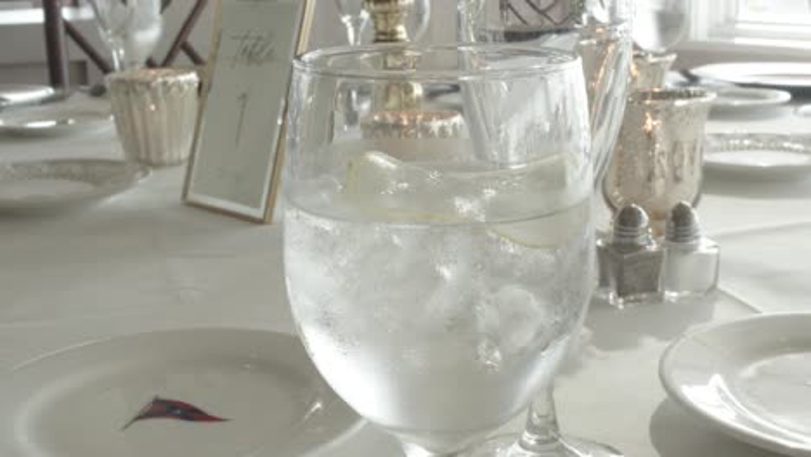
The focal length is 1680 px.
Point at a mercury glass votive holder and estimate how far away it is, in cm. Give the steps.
Location: (659, 153)
Endpoints: (640, 205), (681, 89)
Span in pixels = sqrt((681 - 640)^2 + (205 - 89)^2) = 123 px
True span ≈ 9.0 cm
Distance from the camera = focal length * true span / span in pixels = 1680 * 9.0 / 123 = 122.9 cm
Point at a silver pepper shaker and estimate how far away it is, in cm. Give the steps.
Location: (629, 260)
Endpoints: (626, 307), (633, 205)
Span in pixels = sqrt((633 - 626)^2 + (307 - 205)^2) = 102 px
True span ≈ 6.8 cm
Distance from the camera = focal length * true span / span in pixels = 1680 * 6.8 / 102 = 112.0 cm
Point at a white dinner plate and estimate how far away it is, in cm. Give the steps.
Location: (747, 99)
Endpoints: (713, 101), (791, 97)
Span in pixels = sqrt((791 - 713)^2 + (101 - 97)^2) = 78 px
True span ≈ 8.7 cm
Distance from the camera = focal length * true span / span in pixels = 1680 * 8.7 / 78 = 187.4 cm
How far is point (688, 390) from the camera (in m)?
0.94
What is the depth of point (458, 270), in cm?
79.6
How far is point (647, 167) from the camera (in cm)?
122.4
